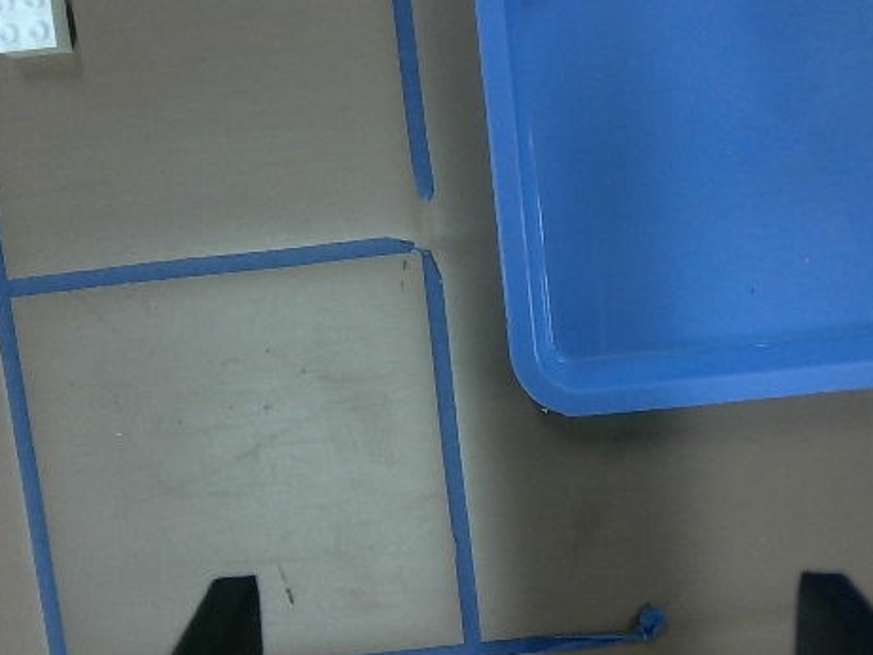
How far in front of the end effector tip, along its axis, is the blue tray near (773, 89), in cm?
33.2
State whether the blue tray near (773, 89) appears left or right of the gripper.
right
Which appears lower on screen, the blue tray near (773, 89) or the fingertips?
the fingertips
